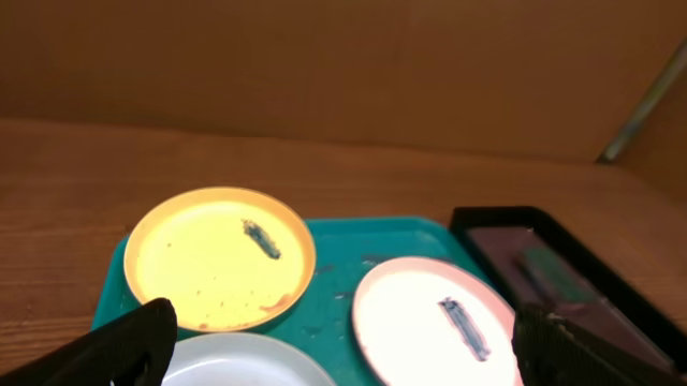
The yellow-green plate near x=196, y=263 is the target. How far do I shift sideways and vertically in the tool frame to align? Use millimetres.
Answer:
left: 153 millimetres and down: 151 millimetres
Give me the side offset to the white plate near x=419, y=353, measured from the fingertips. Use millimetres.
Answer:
right: 73 millimetres
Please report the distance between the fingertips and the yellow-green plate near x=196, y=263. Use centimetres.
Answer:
30.8 centimetres
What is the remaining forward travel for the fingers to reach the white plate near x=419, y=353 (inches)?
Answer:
6.5 inches
